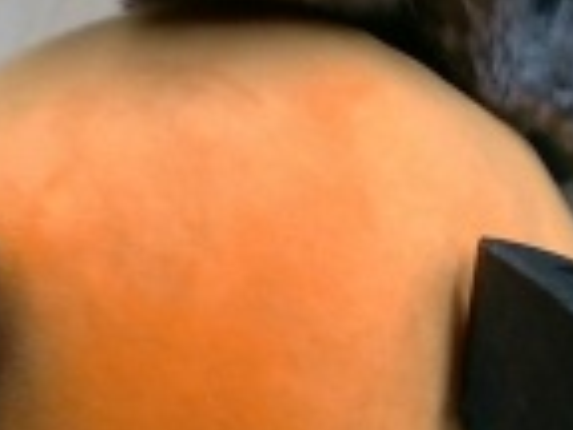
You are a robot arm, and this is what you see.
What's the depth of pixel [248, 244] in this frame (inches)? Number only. 3.5
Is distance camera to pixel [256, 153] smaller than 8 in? Yes
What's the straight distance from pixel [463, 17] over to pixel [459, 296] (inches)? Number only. 2.1
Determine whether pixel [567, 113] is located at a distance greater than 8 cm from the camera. Yes
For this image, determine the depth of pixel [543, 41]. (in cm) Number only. 14.5
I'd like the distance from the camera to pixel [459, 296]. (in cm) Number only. 9.8
